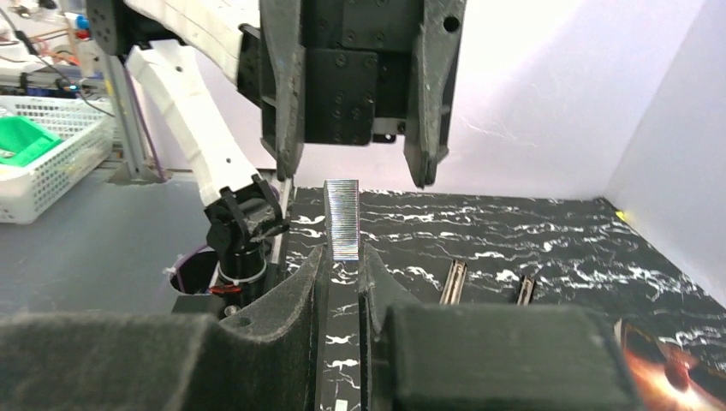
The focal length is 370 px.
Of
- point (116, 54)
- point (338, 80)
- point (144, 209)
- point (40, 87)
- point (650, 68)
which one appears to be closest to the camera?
point (338, 80)

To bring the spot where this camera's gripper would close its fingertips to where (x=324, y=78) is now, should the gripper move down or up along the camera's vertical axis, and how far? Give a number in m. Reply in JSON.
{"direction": "up", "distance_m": 0.086}

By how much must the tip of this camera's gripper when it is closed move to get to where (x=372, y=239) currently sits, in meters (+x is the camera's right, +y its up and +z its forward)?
(0.024, -0.034, 0.497)

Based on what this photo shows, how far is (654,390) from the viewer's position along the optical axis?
0.431 metres

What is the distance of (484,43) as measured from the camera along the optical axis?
685 millimetres

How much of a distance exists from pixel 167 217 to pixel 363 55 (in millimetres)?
570

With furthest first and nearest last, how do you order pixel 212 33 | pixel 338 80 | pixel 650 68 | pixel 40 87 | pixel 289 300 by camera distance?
pixel 40 87, pixel 650 68, pixel 212 33, pixel 338 80, pixel 289 300

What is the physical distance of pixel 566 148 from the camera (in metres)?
0.815

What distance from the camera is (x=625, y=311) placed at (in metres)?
0.560

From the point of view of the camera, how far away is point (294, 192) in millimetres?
755

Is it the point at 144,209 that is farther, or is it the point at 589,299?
the point at 144,209

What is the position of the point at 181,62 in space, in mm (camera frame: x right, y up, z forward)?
(-216, 174, 438)

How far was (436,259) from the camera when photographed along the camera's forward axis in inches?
24.26

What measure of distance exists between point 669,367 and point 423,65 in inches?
21.26

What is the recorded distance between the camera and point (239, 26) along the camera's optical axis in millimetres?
317

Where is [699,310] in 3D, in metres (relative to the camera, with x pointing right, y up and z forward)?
(0.530, -0.160, 0.580)

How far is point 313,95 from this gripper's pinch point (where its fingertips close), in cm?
9.4

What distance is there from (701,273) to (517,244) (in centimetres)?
32.0

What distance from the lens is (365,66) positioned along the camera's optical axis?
192 mm

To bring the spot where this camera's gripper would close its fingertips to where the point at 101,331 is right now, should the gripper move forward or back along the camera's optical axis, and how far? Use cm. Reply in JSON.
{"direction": "back", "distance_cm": 11.6}

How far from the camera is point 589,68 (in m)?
0.722

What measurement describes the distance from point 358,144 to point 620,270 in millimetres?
645

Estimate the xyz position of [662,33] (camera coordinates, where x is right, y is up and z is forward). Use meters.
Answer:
(0.565, 0.332, 0.695)

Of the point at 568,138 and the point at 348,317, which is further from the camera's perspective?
the point at 568,138

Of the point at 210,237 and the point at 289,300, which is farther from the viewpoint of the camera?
the point at 210,237

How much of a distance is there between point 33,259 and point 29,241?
0.051m

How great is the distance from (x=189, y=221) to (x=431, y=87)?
1.927 ft
